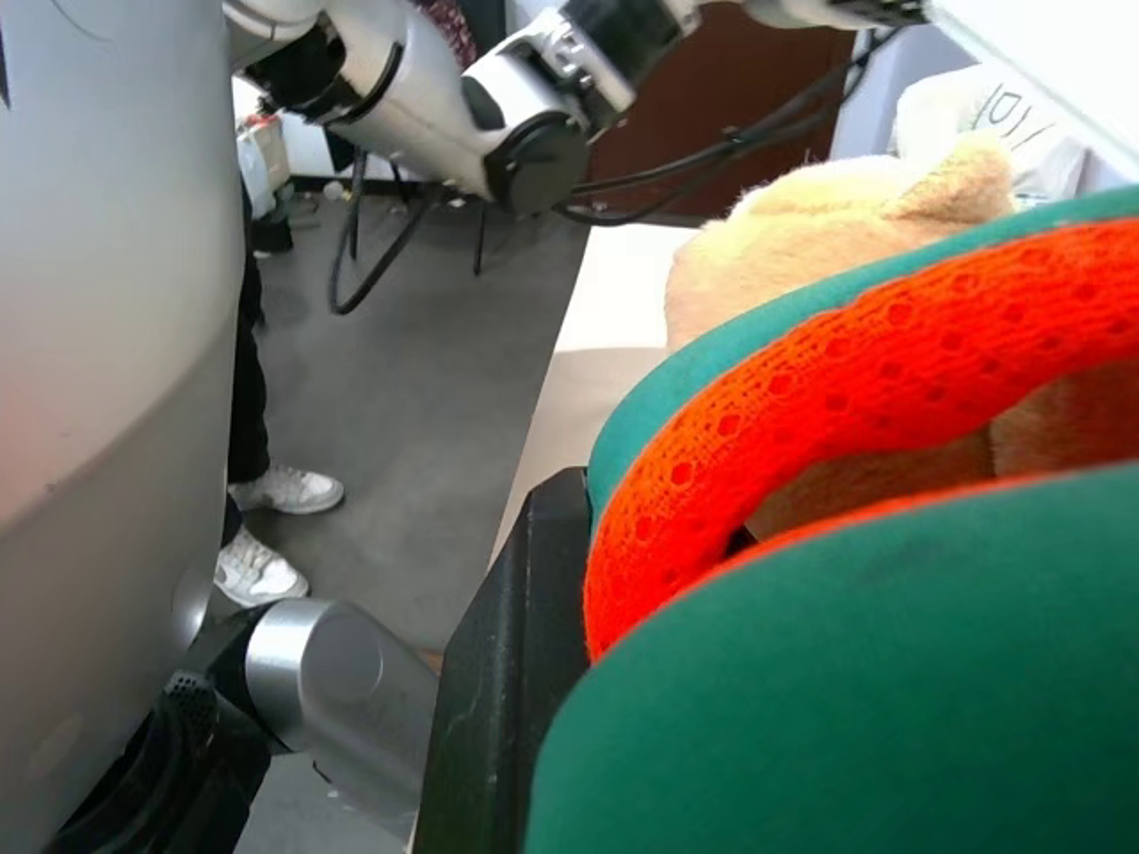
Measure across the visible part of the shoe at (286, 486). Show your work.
Real size ≈ 8.1 cm
Endpoints: (284, 513), (288, 467)
Size in the image = √((288 - 284)² + (513 - 467)²) = 46 px
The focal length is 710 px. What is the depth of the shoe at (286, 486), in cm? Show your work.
Depth = focal length × real size / size in the image = 710 × 8.1 / 46 = 125.0 cm
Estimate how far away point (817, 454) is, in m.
0.060
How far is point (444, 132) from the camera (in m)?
0.324
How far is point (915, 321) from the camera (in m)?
0.056
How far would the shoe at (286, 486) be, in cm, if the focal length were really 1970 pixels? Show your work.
Depth = focal length × real size / size in the image = 1970 × 8.1 / 46 = 346.9 cm
